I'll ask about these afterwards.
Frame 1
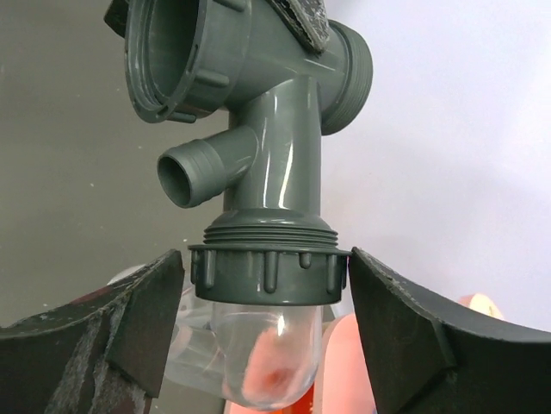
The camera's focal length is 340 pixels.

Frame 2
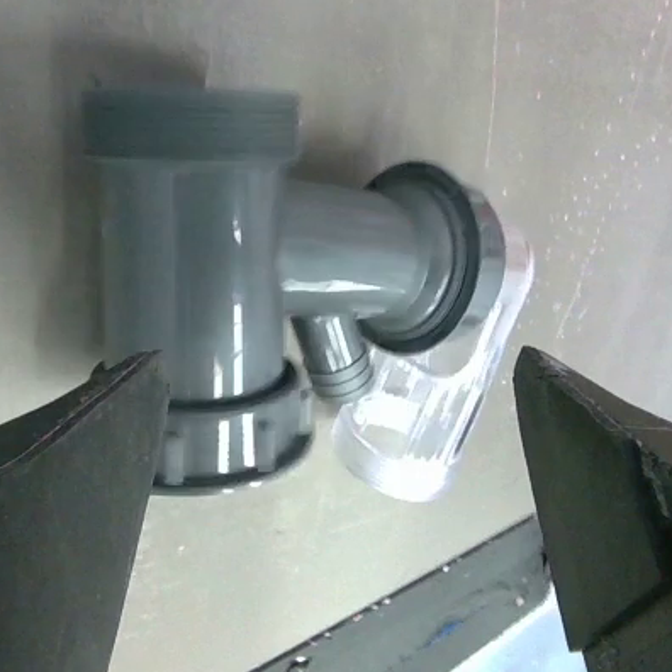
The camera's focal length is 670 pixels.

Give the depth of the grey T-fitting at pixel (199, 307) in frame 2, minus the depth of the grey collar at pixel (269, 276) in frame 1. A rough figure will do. 47 millimeters.
